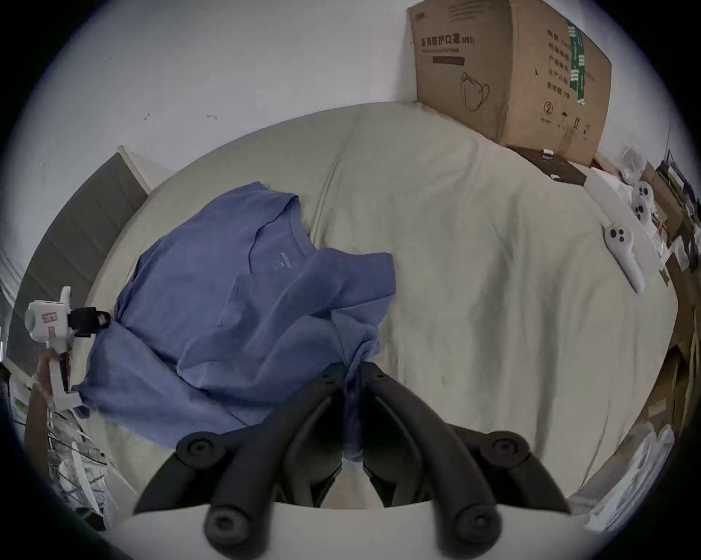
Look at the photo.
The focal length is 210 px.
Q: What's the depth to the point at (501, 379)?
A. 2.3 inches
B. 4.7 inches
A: B
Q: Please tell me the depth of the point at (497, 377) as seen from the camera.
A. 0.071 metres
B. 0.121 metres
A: B
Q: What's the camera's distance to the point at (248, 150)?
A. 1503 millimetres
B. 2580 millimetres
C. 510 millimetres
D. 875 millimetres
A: C
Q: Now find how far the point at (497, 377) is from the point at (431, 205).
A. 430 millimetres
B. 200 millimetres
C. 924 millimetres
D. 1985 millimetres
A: B
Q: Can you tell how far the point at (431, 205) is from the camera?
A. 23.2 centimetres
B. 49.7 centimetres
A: A
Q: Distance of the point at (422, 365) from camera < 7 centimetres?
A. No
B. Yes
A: A
